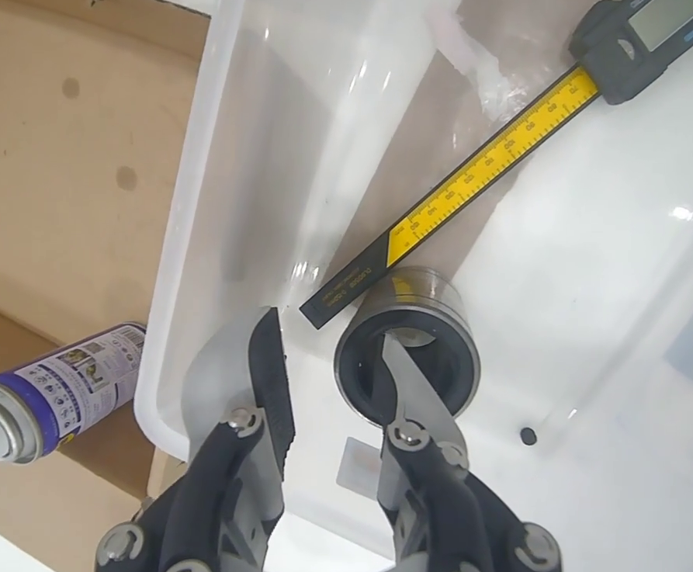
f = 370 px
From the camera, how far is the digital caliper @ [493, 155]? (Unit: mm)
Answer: 168
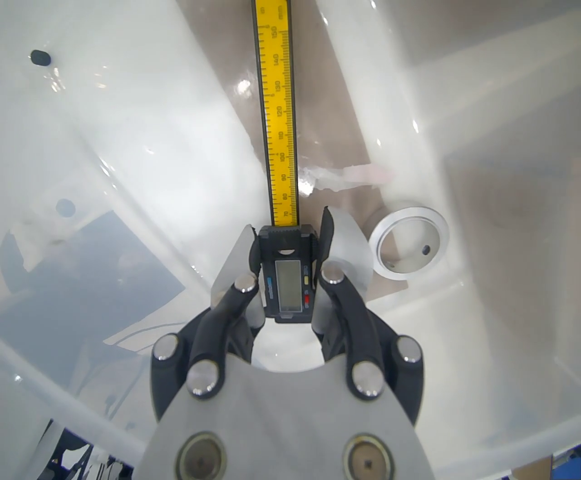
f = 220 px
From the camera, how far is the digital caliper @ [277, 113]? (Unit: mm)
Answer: 98
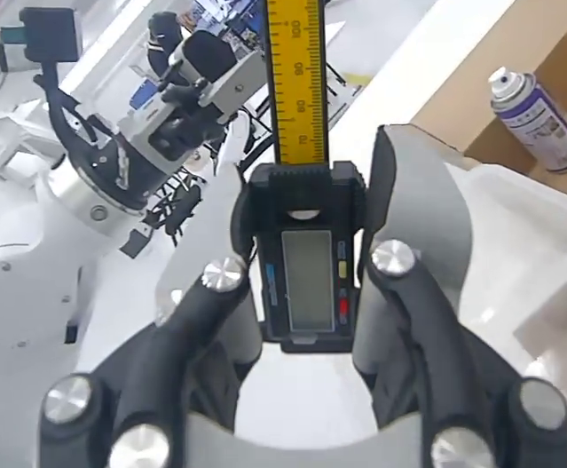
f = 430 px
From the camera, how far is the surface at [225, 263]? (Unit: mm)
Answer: 92
